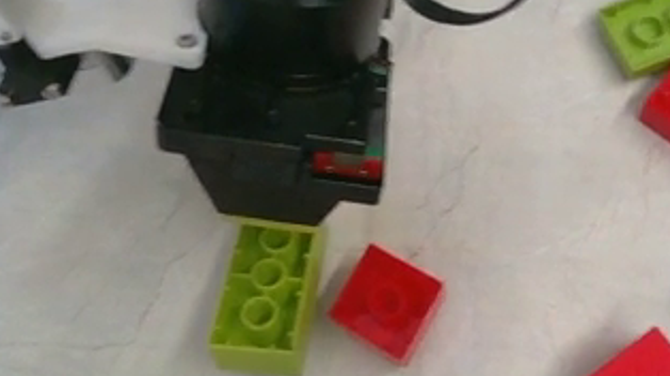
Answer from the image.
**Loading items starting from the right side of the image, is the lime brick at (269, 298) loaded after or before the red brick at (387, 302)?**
after

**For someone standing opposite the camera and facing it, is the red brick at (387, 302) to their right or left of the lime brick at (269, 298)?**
left

